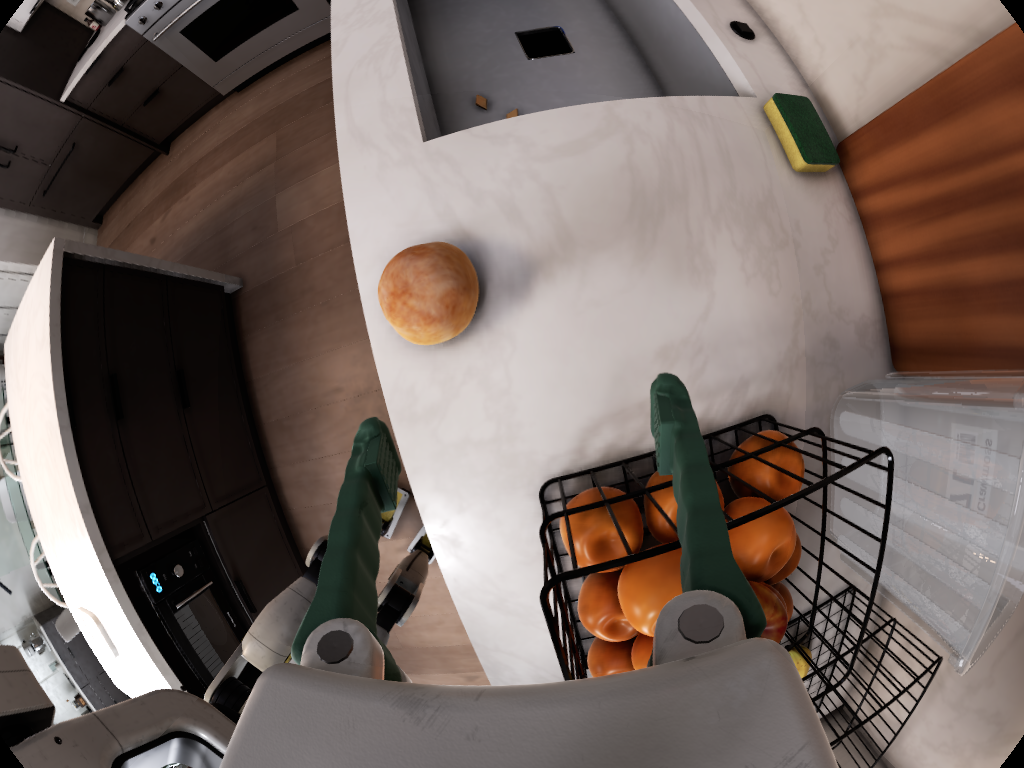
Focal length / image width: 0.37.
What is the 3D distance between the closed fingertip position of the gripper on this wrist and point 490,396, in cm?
15.9

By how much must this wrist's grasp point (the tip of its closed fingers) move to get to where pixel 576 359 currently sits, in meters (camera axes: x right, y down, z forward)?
(0.053, -0.041, 0.150)

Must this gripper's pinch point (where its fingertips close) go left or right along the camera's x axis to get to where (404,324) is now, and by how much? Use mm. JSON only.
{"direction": "left", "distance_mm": 90}

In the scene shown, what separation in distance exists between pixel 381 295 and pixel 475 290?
78 millimetres

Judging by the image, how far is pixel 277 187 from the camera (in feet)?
4.097

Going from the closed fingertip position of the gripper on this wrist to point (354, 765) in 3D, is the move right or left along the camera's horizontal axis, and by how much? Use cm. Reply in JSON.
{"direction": "left", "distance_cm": 2.7}

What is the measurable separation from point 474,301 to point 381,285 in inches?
3.10

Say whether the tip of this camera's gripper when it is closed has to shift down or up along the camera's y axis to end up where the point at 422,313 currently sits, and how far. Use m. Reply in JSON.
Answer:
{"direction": "up", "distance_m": 0.075}

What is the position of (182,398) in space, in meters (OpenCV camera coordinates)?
(-1.089, 0.048, 0.899)

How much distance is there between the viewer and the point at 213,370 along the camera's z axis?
42.62 inches

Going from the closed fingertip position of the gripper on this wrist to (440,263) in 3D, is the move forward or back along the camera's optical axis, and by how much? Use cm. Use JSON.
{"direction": "forward", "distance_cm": 10.2}

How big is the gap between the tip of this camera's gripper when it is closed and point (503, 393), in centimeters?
15.7

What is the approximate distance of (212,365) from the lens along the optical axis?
3.546ft

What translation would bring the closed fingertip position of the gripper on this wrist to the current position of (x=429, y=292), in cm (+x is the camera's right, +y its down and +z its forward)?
(-6.7, -9.0, 10.0)

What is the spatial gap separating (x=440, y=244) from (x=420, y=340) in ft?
0.269

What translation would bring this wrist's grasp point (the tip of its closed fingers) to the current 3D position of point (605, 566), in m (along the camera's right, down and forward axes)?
(0.044, 0.073, -0.005)

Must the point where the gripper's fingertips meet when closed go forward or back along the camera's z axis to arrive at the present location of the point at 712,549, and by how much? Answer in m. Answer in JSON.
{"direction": "back", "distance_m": 0.101}

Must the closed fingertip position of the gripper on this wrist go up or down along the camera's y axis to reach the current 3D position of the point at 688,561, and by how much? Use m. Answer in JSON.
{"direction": "down", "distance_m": 0.024}

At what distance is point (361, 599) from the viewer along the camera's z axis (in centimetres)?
8.7

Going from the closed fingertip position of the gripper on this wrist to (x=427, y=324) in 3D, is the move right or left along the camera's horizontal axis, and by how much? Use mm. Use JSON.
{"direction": "left", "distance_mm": 70}
